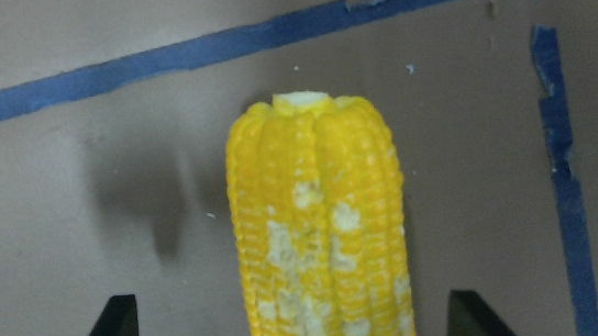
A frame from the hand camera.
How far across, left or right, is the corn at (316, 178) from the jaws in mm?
Just about 5 millimeters right.
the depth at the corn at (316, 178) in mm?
Roughly 130 millimeters.
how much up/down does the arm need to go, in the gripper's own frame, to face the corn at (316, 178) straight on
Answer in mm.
Around 46 millimeters up, I think.
